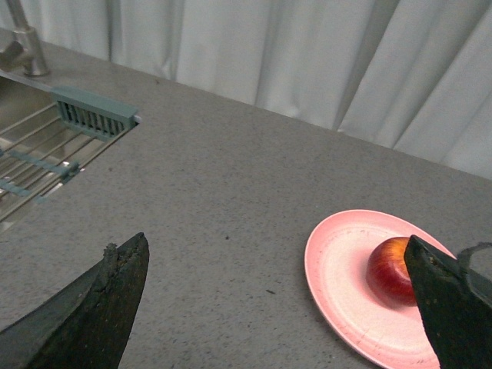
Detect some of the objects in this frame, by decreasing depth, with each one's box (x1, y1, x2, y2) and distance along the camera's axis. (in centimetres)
metal faucet: [0, 0, 49, 76]; 65.7 cm
metal dish rack: [0, 87, 139, 231]; 59.3 cm
stainless steel sink: [0, 76, 127, 232]; 59.3 cm
white curtain: [22, 0, 492, 179]; 58.3 cm
pink plate: [304, 210, 452, 369]; 42.7 cm
red apple: [366, 237, 417, 306]; 34.7 cm

